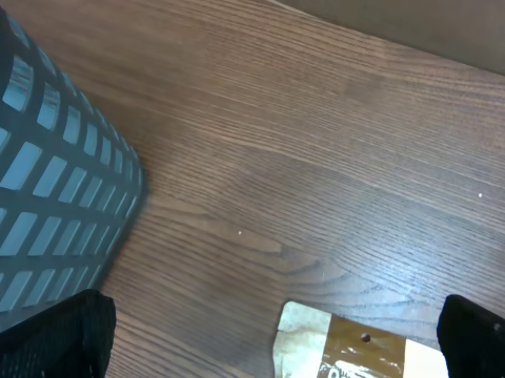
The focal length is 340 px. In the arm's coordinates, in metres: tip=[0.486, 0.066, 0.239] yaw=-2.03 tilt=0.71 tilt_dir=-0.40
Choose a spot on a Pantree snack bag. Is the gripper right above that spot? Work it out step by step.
Pantree snack bag: at (328, 347)
Going straight down, the gripper lands at: (284, 286)
Offset right in the image ≈ 0.038 m
Offset up in the image ≈ -0.050 m
Image right, in the arm's axes = (cos(yaw), sin(yaw)) = (cos(-2.03), sin(-2.03)) = (-0.443, -0.896)
Image up, in the arm's axes = (-sin(yaw), cos(yaw)) = (0.896, -0.443)
Move = offset right · image right + offset up · image up = 0.038 · (-0.443, -0.896) + (-0.050) · (0.896, -0.443) = (-0.062, -0.012) m
New position = tip + move = (0.486, 0.066) + (-0.062, -0.012) = (0.424, 0.054) m
Distance to move = √((-0.062)² + (-0.012)²) = 0.063 m
Lined up (within 0.02 m)? 0.063 ≥ 0.02, so no
